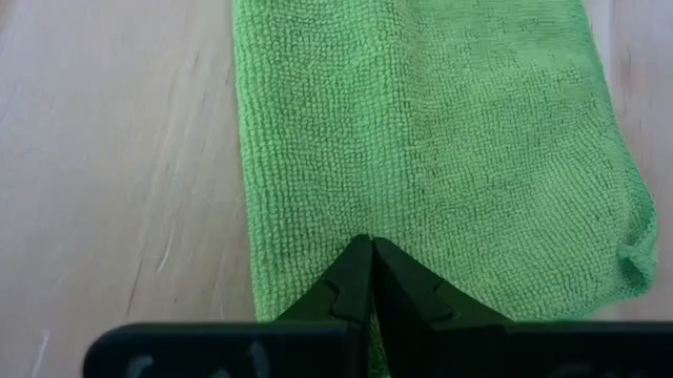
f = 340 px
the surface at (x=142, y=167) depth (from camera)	8.6 centimeters
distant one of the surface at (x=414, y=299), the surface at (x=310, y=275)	the surface at (x=310, y=275)
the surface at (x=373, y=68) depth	11.1 centimeters
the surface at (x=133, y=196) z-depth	8.5 centimeters
